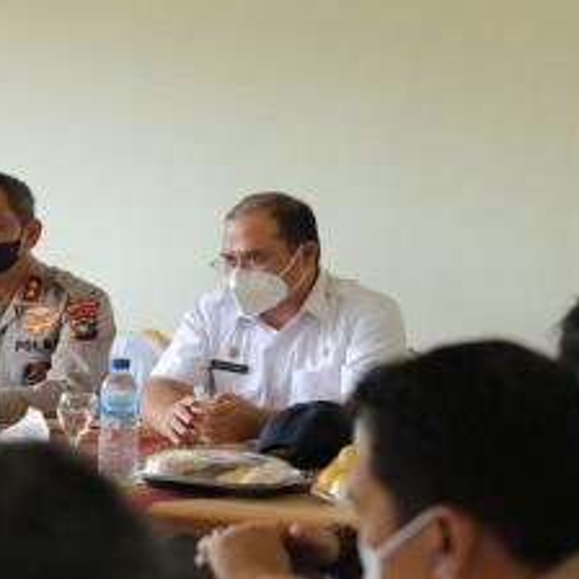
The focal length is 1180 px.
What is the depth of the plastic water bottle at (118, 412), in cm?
248.4
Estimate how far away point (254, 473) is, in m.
2.21
